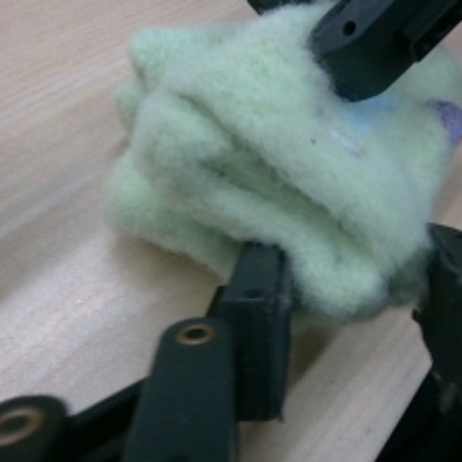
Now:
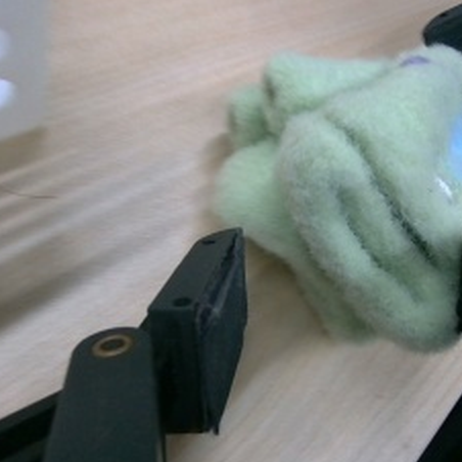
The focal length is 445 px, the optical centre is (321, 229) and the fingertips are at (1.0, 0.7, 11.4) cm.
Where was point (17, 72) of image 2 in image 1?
out of view
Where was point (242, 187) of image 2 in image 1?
[126, 186]
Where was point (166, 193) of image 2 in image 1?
[68, 207]
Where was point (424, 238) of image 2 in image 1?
[313, 198]
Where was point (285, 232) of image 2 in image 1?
[174, 225]
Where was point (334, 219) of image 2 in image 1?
[215, 191]
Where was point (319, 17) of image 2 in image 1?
out of view
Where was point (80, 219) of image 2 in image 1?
out of view
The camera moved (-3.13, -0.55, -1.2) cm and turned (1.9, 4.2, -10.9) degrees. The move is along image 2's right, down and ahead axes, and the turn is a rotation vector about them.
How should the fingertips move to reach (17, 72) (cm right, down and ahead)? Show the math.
In image 1: out of view, so can't triangulate
Depth by eye ≈ 9.4 cm
Right of the camera = (x - centre x) · depth / focal length = (17 - 321) · 9.4 / 445 = -6.4 cm
Down from the camera = (y - centre y) · depth / focal length = (72 - 229) · 9.4 / 445 = -3.3 cm
From the fingertips = (right, down, depth) - fingertips = (-6.4, -3.3, 9.4) - (1.0, 0.7, 11.4) = (-7.4, -4.0, -2.0) cm
Between the fingers? no
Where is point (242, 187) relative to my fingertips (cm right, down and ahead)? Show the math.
In image 1: (126, 186)
Lens distortion: small
Corrected for the turn = (126, 186) rotated by (-1.9, -4.2, 10.9) degrees = (98, 159)
Parallax in x = 98 - 242 = -144 px
Pixels from centre = 98 - 321 = -223 px
Depth = (focal length · move right - pixels from centre · move ahead) / parallax = (445 · (-3.13) - (-223) · (-1.2)) / (-144) = (-1392.85 - 267.6) / (-144) = -1660.45 / (-144) = 11.5 cm
Right of the camera = (x - centre x) · depth / focal length = (242 - 321) · 11.5 / 445 = -2.0 cm
Down from the camera = (y - centre y) · depth / focal length = (187 - 229) · 11.5 / 445 = -1.1 cm
From the fingertips = (right, down, depth) - fingertips = (-2.0, -1.1, 11.5) - (1.0, 0.7, 11.4) = (-3.0, -1.8, 0.1) cm
Between the fingers? maybe
